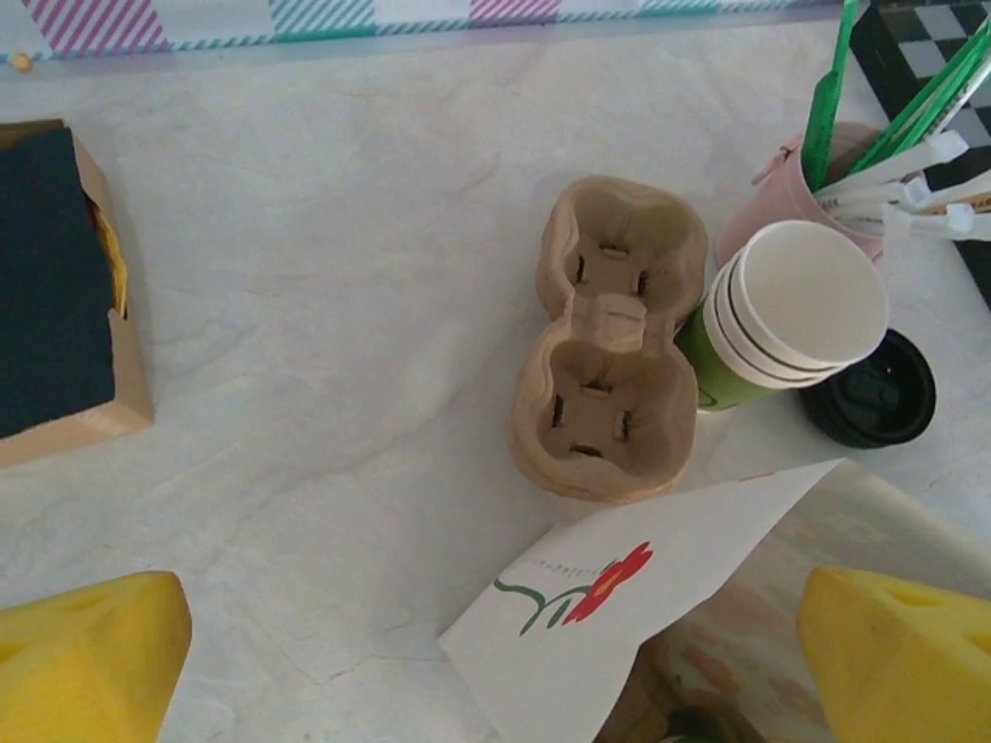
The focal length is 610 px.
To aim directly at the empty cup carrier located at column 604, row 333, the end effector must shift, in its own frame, down.
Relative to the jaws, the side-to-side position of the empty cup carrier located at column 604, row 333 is 7 centimetres right.
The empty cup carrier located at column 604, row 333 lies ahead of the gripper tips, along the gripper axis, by 28 centimetres.
